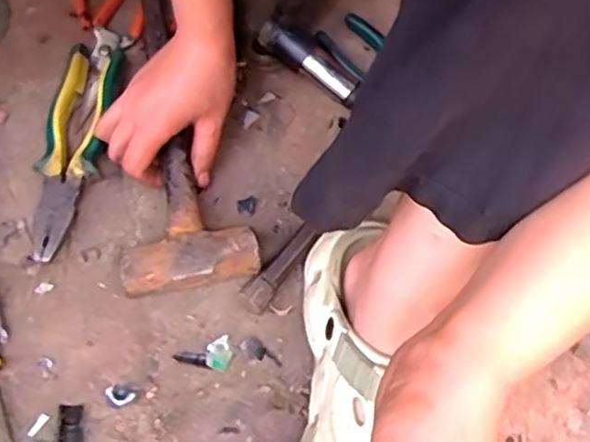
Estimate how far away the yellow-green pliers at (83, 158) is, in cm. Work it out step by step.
Edges: (124, 53), (31, 258)
True size across the line of sight ≈ 18.1 cm
Size in the image = sqrt((124 - 31)^2 + (258 - 53)^2) = 225 px
Focal length ≈ 630 px
Distance = focal length * true size / size in the image = 630 * 18.1 / 225 = 50.7 cm
